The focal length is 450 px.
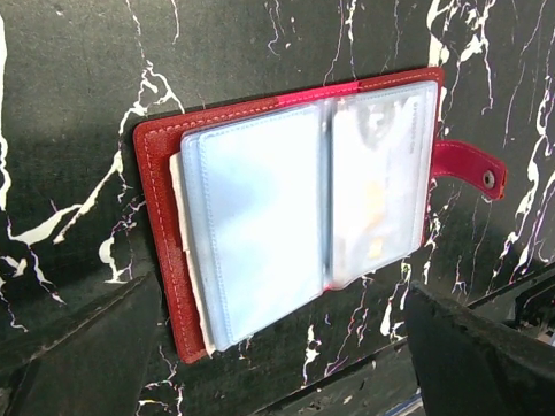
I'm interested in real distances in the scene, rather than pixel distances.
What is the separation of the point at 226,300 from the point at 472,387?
0.372 feet

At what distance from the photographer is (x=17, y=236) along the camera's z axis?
0.462 ft

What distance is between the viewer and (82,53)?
0.14 meters

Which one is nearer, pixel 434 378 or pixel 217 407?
pixel 434 378

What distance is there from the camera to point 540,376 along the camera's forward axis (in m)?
0.07

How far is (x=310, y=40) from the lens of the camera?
0.595 feet

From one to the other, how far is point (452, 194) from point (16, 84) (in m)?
0.24

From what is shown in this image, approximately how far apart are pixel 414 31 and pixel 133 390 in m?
0.19

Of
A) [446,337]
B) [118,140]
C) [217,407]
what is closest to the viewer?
[446,337]

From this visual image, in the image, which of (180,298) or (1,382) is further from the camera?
(180,298)

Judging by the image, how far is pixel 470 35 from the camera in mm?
239

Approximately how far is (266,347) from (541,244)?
0.999ft

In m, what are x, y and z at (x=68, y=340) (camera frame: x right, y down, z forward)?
(-0.042, 0.027, 0.090)

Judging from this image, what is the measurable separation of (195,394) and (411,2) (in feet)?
0.68

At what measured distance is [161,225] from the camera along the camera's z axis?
6.45 inches

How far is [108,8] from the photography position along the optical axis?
136mm

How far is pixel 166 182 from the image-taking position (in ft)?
0.52

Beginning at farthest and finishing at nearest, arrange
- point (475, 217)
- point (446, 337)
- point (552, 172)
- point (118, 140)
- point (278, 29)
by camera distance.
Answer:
point (552, 172) → point (475, 217) → point (278, 29) → point (118, 140) → point (446, 337)

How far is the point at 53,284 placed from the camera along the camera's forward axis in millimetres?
152

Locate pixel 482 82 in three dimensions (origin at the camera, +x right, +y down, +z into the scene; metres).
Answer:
(0.118, -0.073, 0.260)

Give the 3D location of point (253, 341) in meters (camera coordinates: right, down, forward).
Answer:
(-0.012, 0.066, 0.220)

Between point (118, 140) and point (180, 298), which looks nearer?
point (118, 140)

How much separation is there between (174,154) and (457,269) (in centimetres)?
24.3
